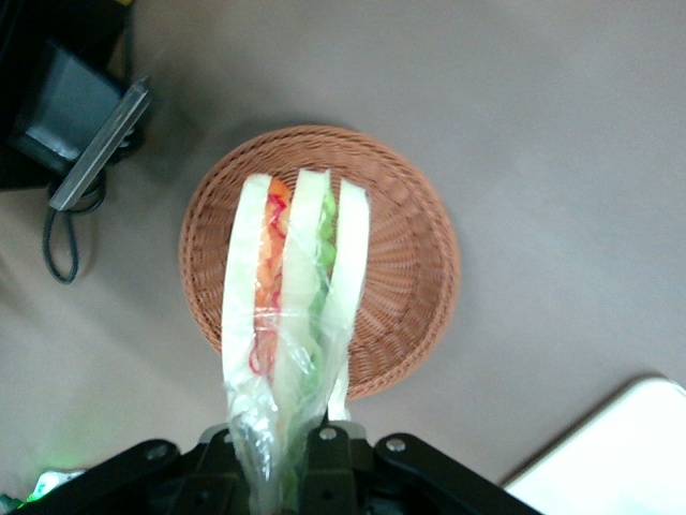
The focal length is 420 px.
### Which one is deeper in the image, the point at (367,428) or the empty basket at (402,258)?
Probably the point at (367,428).

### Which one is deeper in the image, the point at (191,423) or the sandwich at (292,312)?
Probably the point at (191,423).

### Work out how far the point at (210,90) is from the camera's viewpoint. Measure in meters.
0.452 m from the camera.

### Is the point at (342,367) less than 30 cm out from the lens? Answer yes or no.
yes

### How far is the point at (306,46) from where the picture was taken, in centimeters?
Around 42.8 cm.

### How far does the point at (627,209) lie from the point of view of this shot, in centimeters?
Maybe 42.7 cm.

